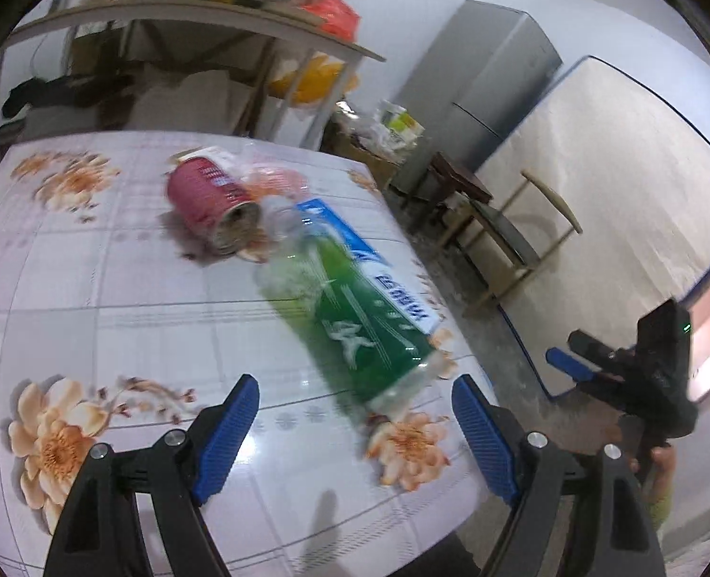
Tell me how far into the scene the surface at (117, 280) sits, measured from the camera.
approx. 18.9 centimetres
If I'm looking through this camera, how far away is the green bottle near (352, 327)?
approx. 21.5 centimetres
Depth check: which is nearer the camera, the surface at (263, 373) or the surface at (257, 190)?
the surface at (263, 373)
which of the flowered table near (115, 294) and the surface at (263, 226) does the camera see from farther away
the surface at (263, 226)
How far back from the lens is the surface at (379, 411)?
approx. 22.9 centimetres
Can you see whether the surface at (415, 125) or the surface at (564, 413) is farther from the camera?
the surface at (415, 125)
